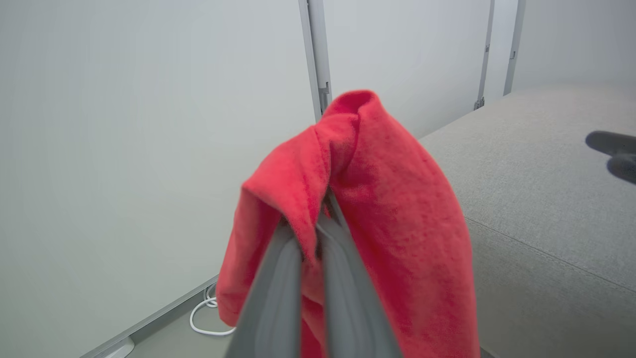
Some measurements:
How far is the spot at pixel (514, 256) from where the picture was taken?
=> 0.321 metres
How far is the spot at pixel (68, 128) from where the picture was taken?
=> 0.408 metres
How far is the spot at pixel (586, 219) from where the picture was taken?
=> 0.304 metres
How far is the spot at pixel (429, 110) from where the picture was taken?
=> 1.100 metres
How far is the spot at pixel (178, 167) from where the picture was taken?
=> 0.540 metres
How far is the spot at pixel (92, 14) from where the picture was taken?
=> 0.383 metres
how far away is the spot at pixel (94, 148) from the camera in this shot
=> 0.440 metres
